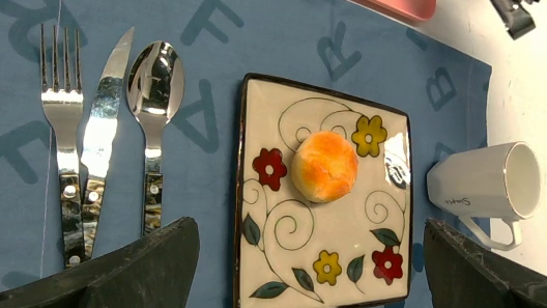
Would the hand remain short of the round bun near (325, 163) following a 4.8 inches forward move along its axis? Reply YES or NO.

YES

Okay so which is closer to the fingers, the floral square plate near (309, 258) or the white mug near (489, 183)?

the floral square plate

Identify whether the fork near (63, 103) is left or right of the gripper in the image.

left

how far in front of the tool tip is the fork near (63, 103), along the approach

around 5.4 inches

